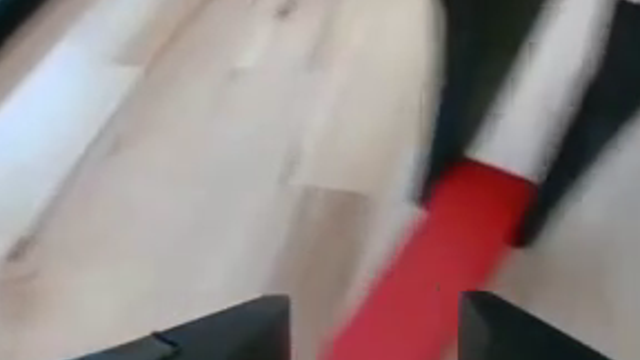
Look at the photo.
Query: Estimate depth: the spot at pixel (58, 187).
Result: 0.290 metres
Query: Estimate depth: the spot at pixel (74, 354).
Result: 0.231 metres
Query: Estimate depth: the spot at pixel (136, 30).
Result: 0.361 metres
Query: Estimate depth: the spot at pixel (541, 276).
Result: 0.218 metres
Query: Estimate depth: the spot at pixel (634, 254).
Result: 0.218 metres
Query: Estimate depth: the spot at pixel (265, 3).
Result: 0.355 metres
